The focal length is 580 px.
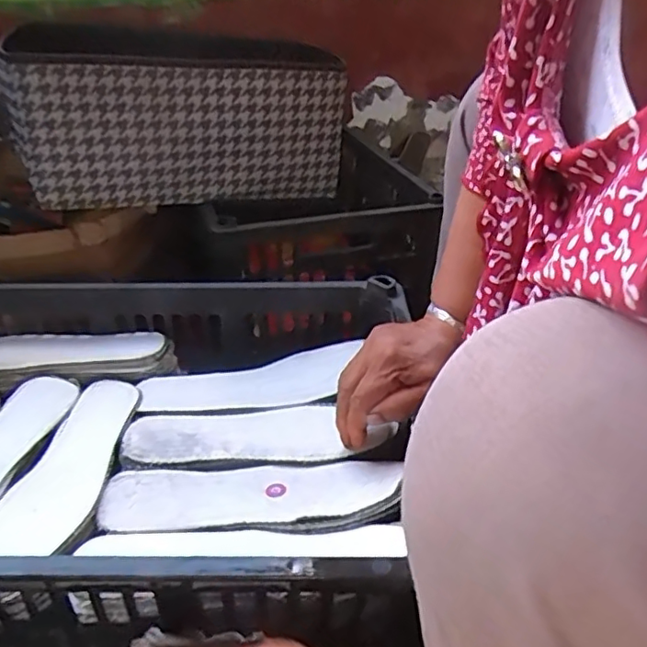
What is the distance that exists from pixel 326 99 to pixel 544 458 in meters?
0.724

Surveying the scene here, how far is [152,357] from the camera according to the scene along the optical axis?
1.913 ft

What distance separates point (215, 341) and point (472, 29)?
1099mm

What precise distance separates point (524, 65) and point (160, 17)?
955 millimetres

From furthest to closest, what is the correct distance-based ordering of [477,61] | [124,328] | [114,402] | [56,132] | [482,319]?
1. [477,61]
2. [56,132]
3. [124,328]
4. [114,402]
5. [482,319]

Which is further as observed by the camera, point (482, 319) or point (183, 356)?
point (183, 356)

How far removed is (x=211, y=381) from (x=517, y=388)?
0.450m

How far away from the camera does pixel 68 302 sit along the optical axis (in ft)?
2.050

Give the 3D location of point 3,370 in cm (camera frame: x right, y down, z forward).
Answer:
(-31.0, 4.6, 56.3)

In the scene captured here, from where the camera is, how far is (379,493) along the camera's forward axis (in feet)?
1.370

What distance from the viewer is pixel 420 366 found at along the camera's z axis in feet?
1.390

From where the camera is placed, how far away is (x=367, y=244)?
83.1 cm

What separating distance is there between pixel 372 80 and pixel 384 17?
0.406 ft

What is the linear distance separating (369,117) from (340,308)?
0.826m

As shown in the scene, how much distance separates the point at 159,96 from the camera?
2.293 ft

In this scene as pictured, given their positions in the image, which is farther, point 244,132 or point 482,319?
point 244,132

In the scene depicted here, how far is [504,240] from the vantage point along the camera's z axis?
263mm

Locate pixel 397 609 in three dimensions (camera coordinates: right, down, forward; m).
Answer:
(0.044, 0.169, 0.344)

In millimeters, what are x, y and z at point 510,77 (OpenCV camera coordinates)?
(74, -97, 230)

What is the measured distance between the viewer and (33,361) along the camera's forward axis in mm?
580

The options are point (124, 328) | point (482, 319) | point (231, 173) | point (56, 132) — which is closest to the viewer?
point (482, 319)

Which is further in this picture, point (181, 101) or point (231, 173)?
point (231, 173)

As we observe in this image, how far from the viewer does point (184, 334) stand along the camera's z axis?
24.58 inches
